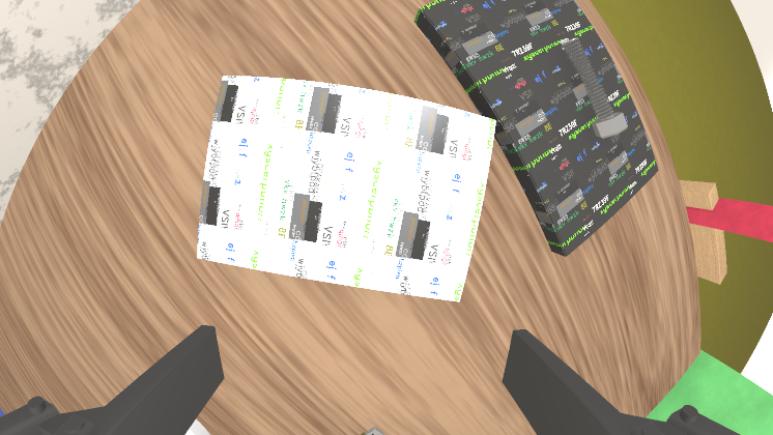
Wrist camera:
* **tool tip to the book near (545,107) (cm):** 20
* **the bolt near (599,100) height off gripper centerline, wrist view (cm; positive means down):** -13
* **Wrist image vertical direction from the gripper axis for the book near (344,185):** up
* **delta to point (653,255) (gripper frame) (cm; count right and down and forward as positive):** 30, 0, 14
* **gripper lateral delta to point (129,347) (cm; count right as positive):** -22
